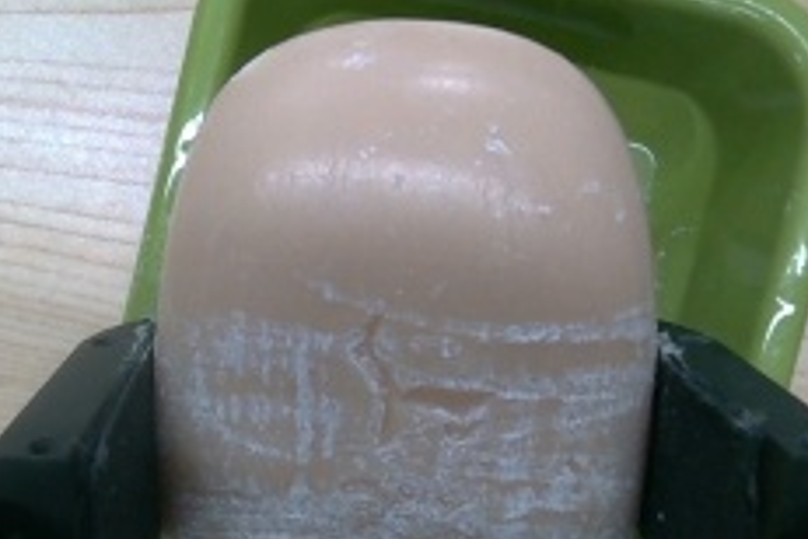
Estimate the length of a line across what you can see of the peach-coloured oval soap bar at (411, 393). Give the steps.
Physical span ≈ 5.2 cm
Edge pixels: (159, 393), (648, 393)
Apparent span = 648 − 159 = 489 px
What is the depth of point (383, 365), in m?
0.071
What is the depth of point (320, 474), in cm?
7.5
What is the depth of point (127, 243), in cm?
13.6
